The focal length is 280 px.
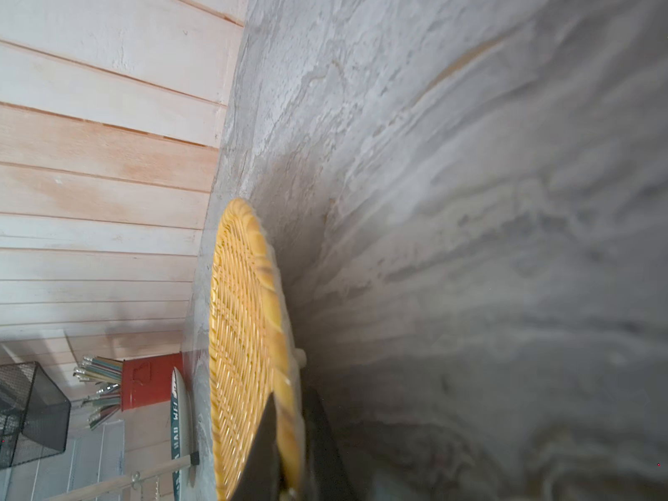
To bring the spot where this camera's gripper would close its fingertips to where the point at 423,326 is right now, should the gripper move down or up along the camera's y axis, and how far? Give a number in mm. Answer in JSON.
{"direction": "up", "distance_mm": 30}

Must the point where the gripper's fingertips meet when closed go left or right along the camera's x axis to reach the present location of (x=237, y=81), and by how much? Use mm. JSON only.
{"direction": "left", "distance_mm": 67}

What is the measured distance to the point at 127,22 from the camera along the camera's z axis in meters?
0.20

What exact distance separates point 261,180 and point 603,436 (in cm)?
17.0

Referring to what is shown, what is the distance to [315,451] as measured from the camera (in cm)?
6.9

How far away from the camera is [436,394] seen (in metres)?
0.08

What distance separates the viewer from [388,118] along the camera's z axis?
0.09 metres

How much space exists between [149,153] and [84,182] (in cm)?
8.6

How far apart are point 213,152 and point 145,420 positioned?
3.033ft

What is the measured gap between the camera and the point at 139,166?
290 millimetres

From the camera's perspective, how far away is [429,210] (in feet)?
0.25

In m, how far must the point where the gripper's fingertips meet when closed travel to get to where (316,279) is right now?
0.05

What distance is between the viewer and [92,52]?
202 millimetres

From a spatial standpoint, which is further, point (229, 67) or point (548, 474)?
point (229, 67)

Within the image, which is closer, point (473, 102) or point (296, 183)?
point (473, 102)

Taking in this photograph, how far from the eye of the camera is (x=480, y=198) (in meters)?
0.07

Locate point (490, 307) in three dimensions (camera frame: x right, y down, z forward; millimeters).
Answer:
(32, 11, 65)

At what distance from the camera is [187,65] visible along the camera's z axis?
234 mm

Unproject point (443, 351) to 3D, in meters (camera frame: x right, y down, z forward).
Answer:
(0.026, 0.023, 0.074)

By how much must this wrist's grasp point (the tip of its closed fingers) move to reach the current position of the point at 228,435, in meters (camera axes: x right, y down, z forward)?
(-0.051, 0.060, 0.076)

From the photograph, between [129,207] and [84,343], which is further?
[84,343]

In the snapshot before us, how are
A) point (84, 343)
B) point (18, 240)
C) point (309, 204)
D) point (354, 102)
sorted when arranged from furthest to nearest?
1. point (84, 343)
2. point (18, 240)
3. point (309, 204)
4. point (354, 102)

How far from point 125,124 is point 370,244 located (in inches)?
11.61

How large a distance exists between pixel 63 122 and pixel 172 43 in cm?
13.1

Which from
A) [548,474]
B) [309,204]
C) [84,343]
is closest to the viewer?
[548,474]

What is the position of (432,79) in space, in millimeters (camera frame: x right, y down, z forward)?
(24, -41, 76)

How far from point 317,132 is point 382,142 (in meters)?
0.04
